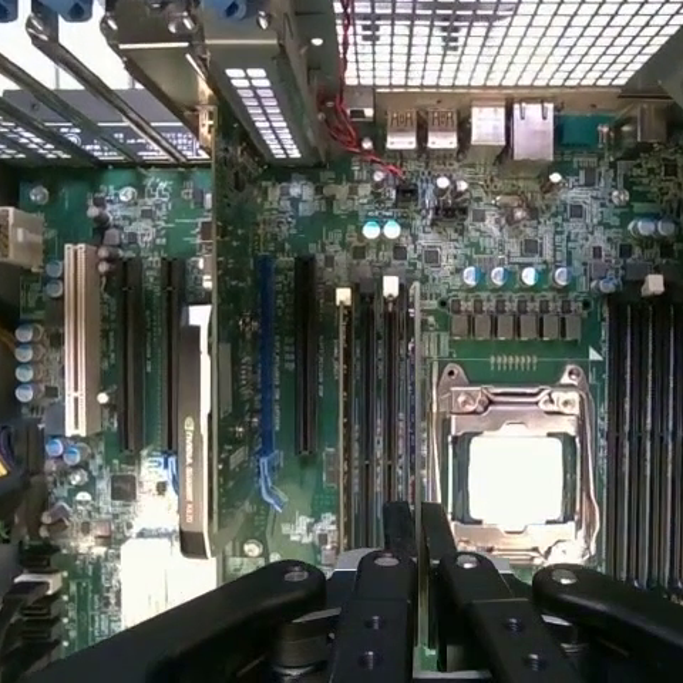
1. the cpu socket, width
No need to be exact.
0.07 meters
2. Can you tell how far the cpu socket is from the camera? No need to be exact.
0.25 meters
